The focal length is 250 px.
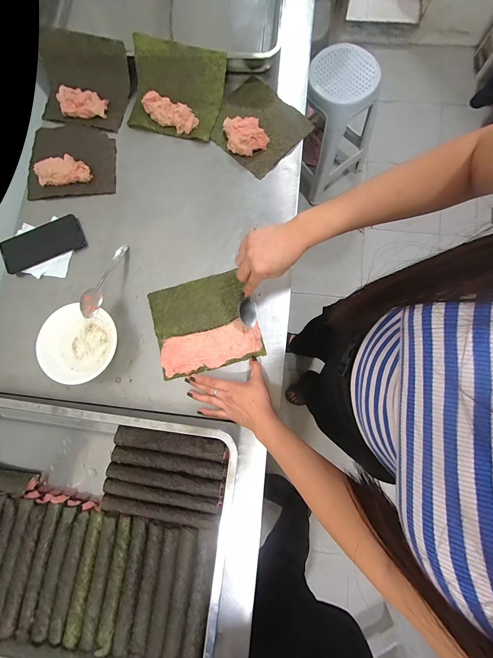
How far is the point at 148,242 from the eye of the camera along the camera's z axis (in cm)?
53.3

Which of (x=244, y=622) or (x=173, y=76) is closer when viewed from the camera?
(x=244, y=622)

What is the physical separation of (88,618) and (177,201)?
2.469 ft

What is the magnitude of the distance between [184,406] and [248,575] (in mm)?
313

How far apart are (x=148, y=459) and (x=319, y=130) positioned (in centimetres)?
176.3

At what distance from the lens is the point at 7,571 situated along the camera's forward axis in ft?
1.372

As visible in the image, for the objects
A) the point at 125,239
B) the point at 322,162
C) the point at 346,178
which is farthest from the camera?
the point at 346,178

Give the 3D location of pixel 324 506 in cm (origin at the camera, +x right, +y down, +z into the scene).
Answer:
(9.4, 21.4, 30.4)

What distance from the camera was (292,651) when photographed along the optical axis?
0.419m

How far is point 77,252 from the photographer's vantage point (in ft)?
1.754

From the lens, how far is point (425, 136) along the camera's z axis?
146.9 centimetres

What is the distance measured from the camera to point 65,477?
463 mm

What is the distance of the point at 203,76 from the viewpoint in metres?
0.553

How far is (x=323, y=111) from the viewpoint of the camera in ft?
3.283

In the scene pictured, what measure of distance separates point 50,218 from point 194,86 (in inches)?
16.93

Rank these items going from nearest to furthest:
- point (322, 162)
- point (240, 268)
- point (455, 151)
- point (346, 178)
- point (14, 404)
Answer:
point (455, 151) < point (240, 268) < point (14, 404) < point (322, 162) < point (346, 178)

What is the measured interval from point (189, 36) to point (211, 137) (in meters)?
0.568

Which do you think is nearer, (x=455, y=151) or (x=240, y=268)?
(x=455, y=151)

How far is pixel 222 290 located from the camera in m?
0.500

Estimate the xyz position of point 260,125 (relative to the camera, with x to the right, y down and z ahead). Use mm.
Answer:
(32, -450, 557)

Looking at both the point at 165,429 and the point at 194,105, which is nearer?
the point at 165,429

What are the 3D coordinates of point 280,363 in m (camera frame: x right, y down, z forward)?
(0.065, 0.065, 0.482)

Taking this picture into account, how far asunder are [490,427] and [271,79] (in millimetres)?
782
